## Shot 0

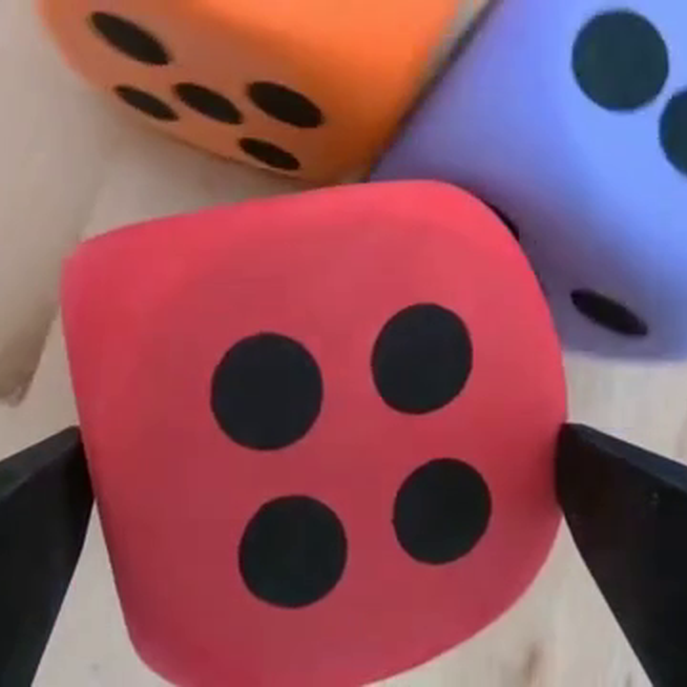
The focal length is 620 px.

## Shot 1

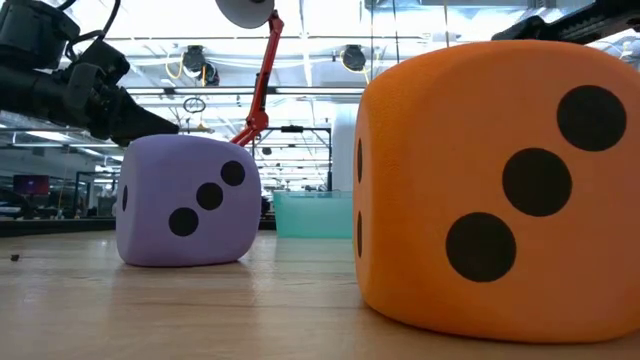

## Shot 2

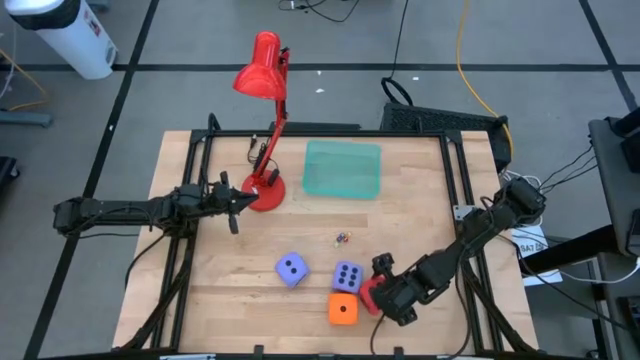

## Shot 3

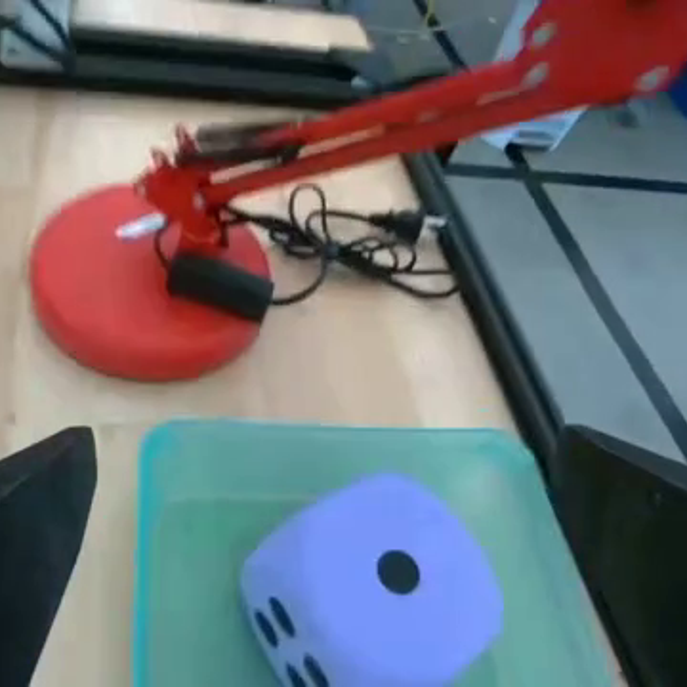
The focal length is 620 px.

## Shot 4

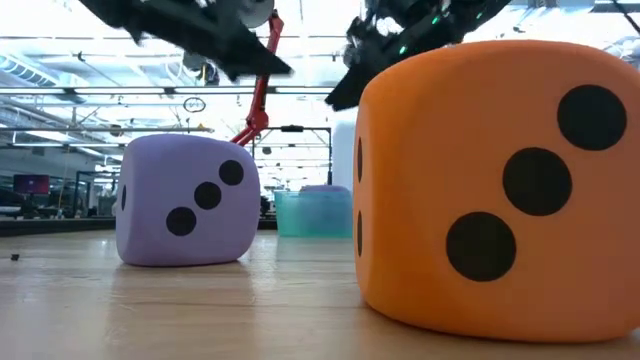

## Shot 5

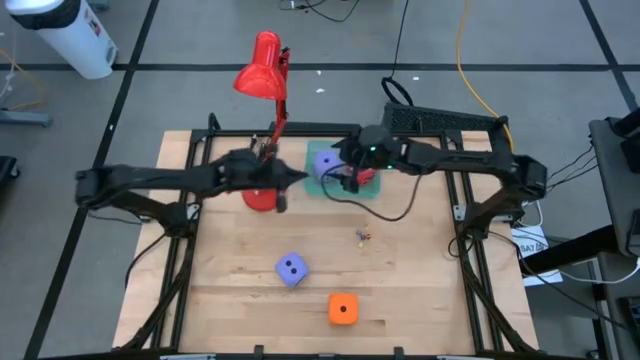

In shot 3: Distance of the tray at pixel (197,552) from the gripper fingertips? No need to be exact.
211 mm.
